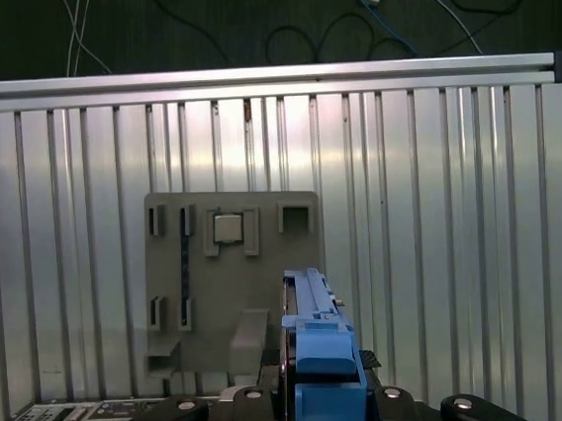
Question: Could you estimate how far the spot at column 12, row 240 is from the camera (cm)?
Answer: The spot at column 12, row 240 sits about 48.2 centimetres away.

Question: Camera distance of the spot at column 374, row 292 (cm)?
Answer: Depth: 47.7 centimetres.

Question: How much more distant than the spot at column 8, row 372 is the spot at column 309, row 22 (cm)?
Answer: About 83.1 centimetres.

Question: Let me know the depth of the spot at column 124, row 222. Give it in cm.
Answer: The depth is 48.1 centimetres.

Question: Could you work out the distance between the spot at column 374, row 292 and the spot at column 124, row 222 (cm)?
Answer: Looks like 31.7 centimetres.

Question: How far does the camera sit from the spot at column 114, row 377 (cm)?
Answer: About 48.0 centimetres from the camera.

